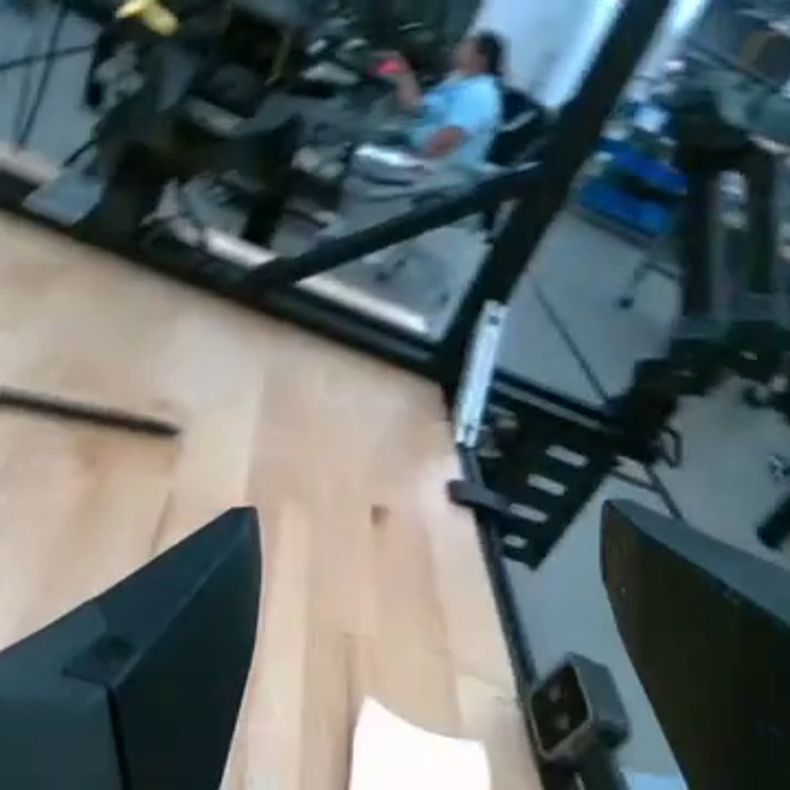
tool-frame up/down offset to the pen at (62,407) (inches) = 4.2 down
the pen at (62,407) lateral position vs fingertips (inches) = 8.1 left
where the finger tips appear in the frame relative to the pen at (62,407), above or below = below
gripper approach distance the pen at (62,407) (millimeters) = 337
